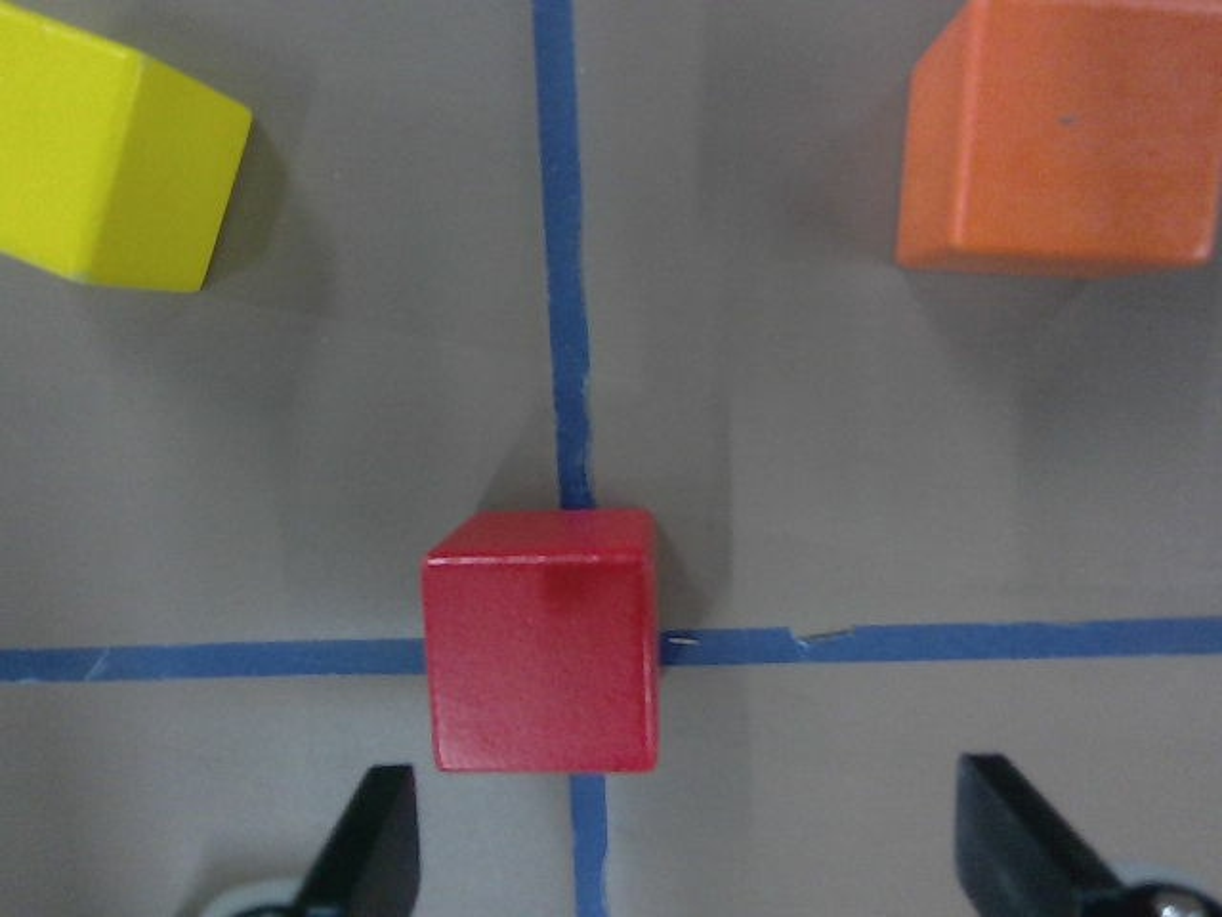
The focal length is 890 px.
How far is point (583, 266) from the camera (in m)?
0.23
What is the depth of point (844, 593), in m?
0.23
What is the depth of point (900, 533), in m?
0.23
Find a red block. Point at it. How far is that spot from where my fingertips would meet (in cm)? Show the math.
Where the fingertips would meet: at (680, 778), depth ≈ 16.0 cm
Red block: at (541, 619), depth ≈ 18.9 cm
Forward = object depth - fingertip depth = 18.9 - 16.0 = 2.9 cm
Right of the fingertips ≈ -2.7 cm
Down from the fingertips ≈ -2.3 cm
Straight-line distance = √(forward² + right² + down²) = √(2.9² + (-2.7)² + (-2.3)²) = 4.6 cm
